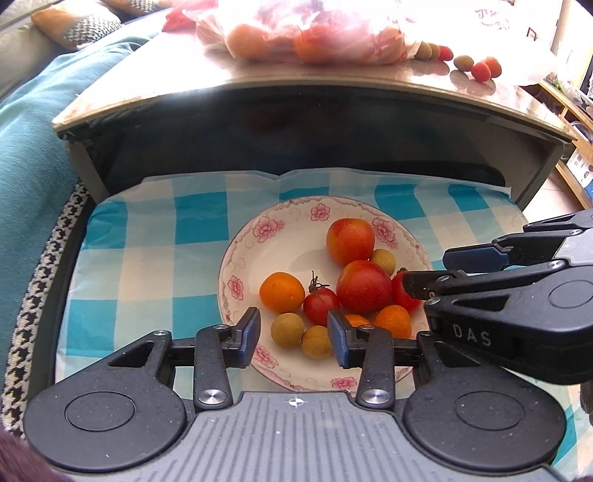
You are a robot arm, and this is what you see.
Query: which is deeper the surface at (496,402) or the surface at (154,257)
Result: the surface at (154,257)
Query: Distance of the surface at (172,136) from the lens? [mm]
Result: 219 mm
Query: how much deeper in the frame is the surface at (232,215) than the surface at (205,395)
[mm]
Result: 223 mm
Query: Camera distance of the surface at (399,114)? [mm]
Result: 232 mm
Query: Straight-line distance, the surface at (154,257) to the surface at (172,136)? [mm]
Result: 119 mm
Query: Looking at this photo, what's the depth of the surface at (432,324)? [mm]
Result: 115 mm
